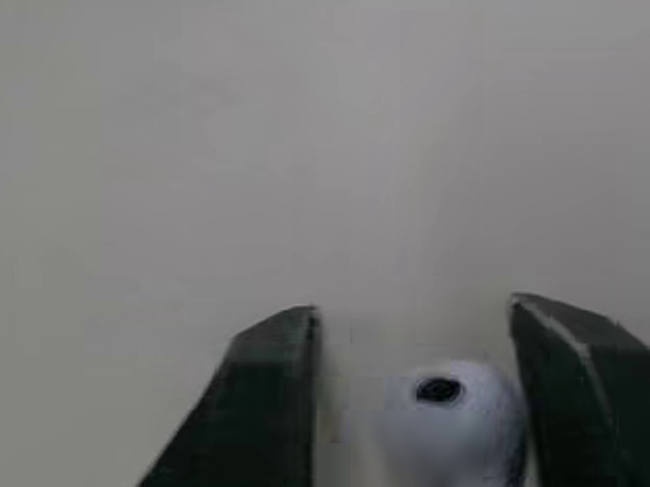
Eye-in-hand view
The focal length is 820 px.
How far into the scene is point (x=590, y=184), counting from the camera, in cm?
10.2 cm
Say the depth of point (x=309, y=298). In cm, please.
10.5 cm
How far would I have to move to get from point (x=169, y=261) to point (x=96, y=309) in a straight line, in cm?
1.2 cm
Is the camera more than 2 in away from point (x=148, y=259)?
yes
